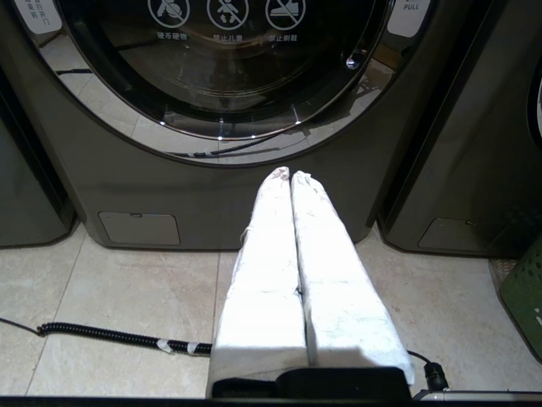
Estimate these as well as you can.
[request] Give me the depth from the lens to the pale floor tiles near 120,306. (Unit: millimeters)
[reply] 766 mm.
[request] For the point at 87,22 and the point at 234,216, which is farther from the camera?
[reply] The point at 234,216.
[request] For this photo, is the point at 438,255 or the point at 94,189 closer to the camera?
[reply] The point at 94,189.
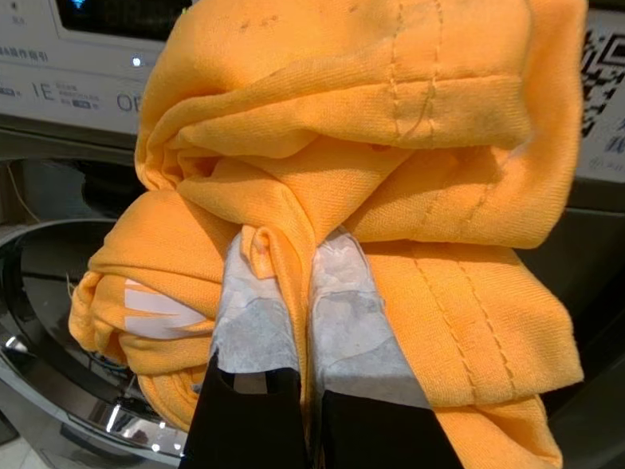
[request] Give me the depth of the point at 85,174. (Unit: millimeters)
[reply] 340 mm.
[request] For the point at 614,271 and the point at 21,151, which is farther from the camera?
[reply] The point at 614,271.
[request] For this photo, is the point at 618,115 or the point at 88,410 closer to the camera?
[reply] The point at 618,115.
